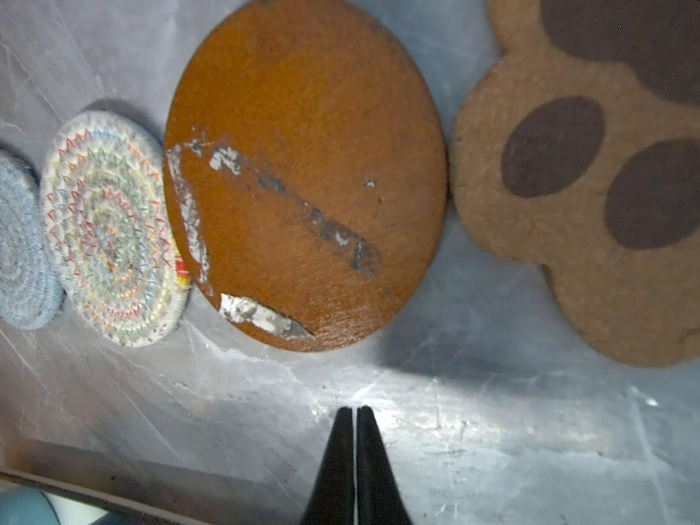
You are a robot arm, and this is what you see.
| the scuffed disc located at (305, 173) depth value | 95mm |
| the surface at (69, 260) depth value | 164mm |
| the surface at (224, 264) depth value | 116mm |
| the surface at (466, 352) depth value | 98mm |
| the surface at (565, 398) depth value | 89mm |
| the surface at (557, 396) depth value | 89mm |
